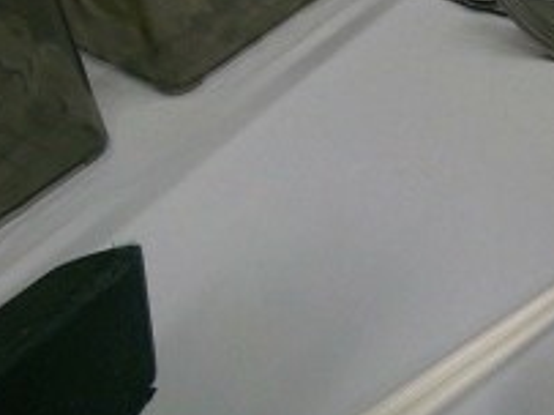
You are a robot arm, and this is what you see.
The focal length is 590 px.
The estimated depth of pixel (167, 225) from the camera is 0.20 m.
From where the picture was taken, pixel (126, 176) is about 0.22 m away.
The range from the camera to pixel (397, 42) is 0.26 m.
